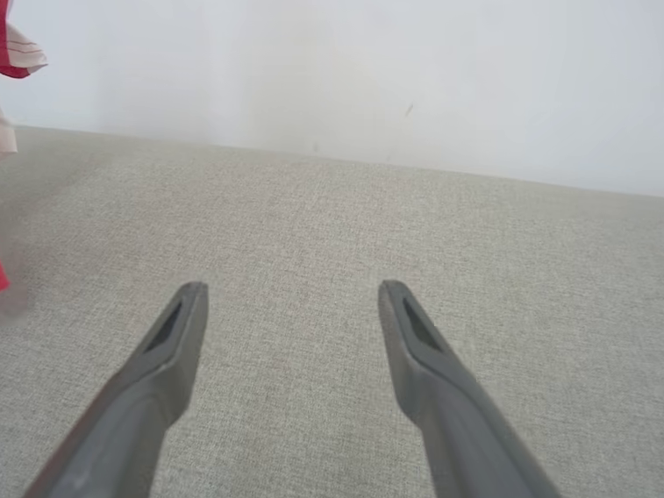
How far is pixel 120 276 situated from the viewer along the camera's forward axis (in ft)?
0.886

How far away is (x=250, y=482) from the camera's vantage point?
18.9 cm

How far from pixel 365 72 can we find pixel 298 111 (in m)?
0.100

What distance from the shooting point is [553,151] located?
1.731ft

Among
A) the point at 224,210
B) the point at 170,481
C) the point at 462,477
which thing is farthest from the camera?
the point at 224,210

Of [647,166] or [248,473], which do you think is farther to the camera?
[647,166]

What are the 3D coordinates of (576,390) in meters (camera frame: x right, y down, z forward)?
(0.126, 0.073, 0.228)

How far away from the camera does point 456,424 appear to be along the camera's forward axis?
0.071 m

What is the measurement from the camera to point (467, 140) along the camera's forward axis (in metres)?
0.541

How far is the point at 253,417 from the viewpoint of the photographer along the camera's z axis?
0.683 ft

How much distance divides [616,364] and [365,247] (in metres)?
0.159

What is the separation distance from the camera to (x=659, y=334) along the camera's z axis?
25.9 centimetres

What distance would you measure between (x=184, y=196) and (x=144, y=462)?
30.2cm

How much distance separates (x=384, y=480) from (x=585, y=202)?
30.1cm

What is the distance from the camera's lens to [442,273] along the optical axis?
285mm

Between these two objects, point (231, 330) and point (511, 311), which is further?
point (511, 311)

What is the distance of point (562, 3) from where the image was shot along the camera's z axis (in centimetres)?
43.0

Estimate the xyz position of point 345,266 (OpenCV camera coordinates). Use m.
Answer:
(0.009, 0.012, 0.286)

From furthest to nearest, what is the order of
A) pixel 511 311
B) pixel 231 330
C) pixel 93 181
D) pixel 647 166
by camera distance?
pixel 647 166, pixel 93 181, pixel 511 311, pixel 231 330

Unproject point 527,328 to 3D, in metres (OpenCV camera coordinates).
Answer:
(0.113, 0.046, 0.256)

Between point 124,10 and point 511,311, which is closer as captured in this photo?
point 511,311

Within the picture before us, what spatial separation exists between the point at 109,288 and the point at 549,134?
49.5 cm

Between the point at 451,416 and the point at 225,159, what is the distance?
384mm
